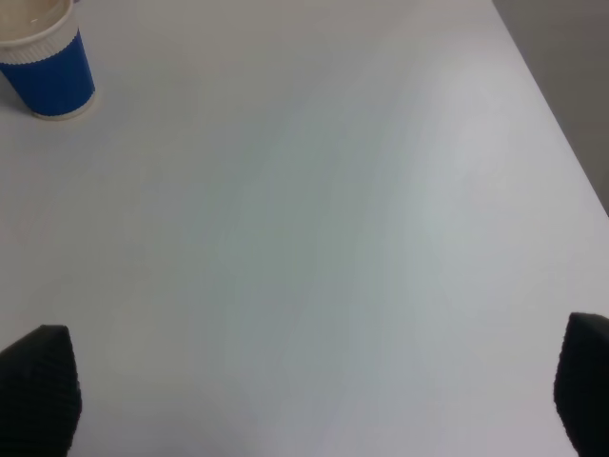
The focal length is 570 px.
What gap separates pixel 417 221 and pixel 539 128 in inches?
5.44

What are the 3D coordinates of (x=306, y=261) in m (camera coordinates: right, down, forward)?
(0.003, 0.020, 0.383)

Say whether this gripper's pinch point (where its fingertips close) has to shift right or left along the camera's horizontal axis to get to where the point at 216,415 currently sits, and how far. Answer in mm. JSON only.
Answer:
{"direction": "left", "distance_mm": 53}

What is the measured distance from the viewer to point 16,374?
0.095m

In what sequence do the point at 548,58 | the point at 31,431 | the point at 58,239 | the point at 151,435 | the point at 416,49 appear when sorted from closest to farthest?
the point at 31,431 < the point at 151,435 < the point at 58,239 < the point at 416,49 < the point at 548,58

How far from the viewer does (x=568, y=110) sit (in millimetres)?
812

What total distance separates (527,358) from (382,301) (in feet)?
0.296

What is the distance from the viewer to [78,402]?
12.1cm

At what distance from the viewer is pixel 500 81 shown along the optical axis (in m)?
0.486

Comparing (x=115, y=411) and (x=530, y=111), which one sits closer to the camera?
(x=115, y=411)

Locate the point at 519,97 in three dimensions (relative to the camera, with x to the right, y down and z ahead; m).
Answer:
(0.178, -0.110, 0.474)

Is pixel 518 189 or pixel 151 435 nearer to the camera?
pixel 151 435

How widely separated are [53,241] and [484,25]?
1.363 ft

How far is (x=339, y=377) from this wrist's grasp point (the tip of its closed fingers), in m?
0.222

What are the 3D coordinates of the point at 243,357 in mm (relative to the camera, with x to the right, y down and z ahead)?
(-35, 75, 343)

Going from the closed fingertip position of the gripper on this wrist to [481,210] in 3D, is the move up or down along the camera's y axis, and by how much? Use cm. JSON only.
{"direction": "up", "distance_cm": 4.5}

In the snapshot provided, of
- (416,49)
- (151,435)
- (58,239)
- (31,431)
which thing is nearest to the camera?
(31,431)

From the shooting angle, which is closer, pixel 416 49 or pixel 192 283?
pixel 192 283

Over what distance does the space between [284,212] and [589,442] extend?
0.309m

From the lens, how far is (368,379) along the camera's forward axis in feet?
1.094

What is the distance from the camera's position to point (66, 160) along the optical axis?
0.446 m

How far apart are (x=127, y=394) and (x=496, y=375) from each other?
0.212m

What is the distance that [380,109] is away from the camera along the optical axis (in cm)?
47.0

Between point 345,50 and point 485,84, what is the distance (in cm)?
12.5

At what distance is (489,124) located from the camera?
17.95 inches

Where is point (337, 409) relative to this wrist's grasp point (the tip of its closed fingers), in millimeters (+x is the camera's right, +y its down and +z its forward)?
(15, 69, 203)

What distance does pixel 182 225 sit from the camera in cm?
40.5
